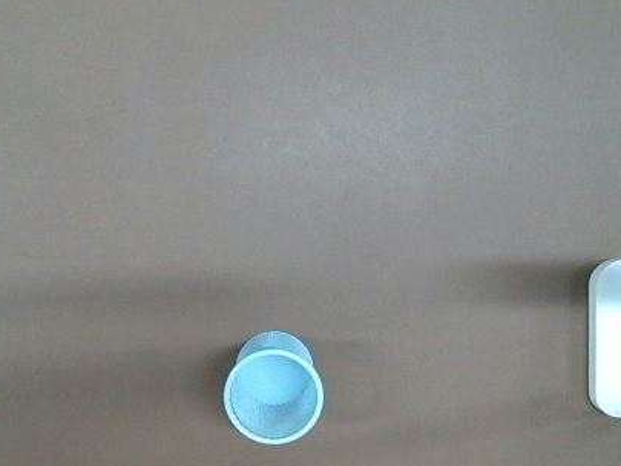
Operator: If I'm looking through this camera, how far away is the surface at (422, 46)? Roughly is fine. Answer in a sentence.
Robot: From the lens, the surface at (422, 46) is about 62 centimetres away.
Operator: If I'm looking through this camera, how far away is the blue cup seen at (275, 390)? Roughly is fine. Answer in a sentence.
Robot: From the lens, the blue cup seen at (275, 390) is about 61 centimetres away.
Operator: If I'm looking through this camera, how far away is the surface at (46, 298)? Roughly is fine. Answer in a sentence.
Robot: From the lens, the surface at (46, 298) is about 60 centimetres away.
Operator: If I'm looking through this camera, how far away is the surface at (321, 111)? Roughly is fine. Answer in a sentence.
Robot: From the lens, the surface at (321, 111) is about 61 centimetres away.
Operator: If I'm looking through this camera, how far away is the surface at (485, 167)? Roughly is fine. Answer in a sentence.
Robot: From the lens, the surface at (485, 167) is about 63 centimetres away.
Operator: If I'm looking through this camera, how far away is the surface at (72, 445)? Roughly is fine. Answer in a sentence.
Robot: From the lens, the surface at (72, 445) is about 61 centimetres away.
